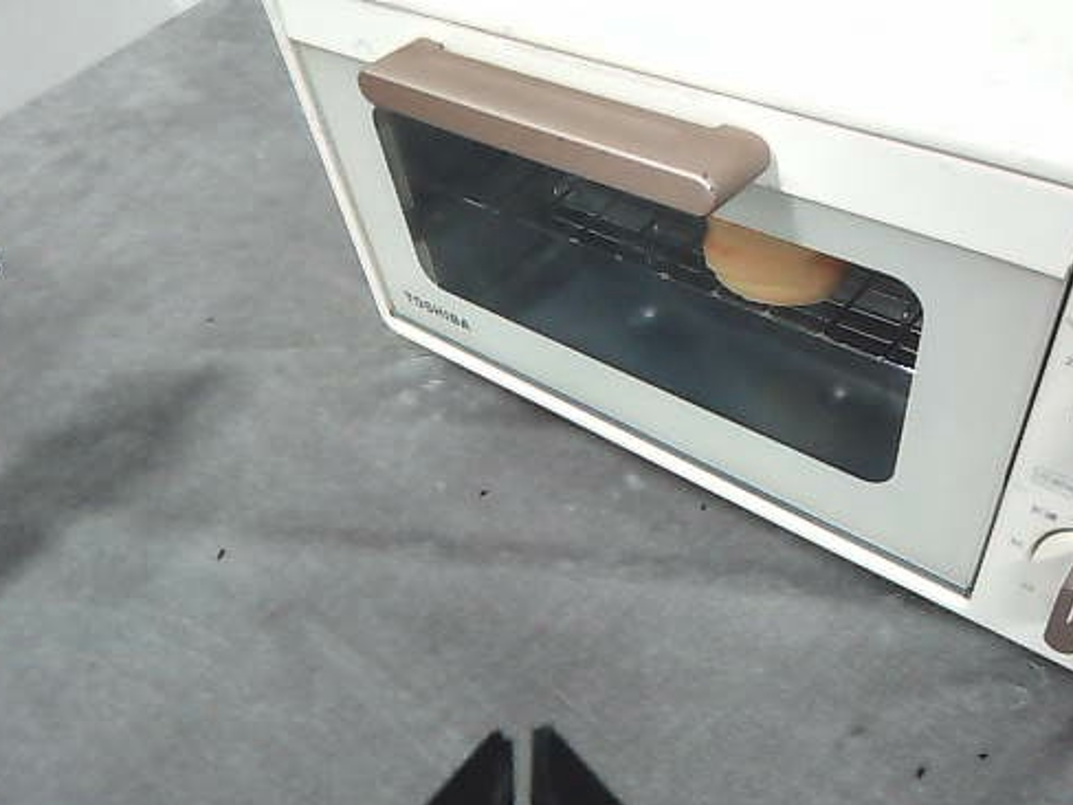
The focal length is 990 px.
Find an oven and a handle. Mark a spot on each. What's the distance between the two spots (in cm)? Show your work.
Oven: pixel (722, 287), depth ≈ 34.8 cm
Handle: pixel (563, 128), depth ≈ 27.9 cm
Offset across the image ≈ 6.5 cm
Depth offset = 34.8 − 27.9 = 6.9 cm
Straight-line distance = √(offset across the image² + depth offset²) = √(6.5² + 6.9²) = 9.5 cm
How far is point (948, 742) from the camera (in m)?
0.35
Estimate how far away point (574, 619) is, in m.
0.41
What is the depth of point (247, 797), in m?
0.39
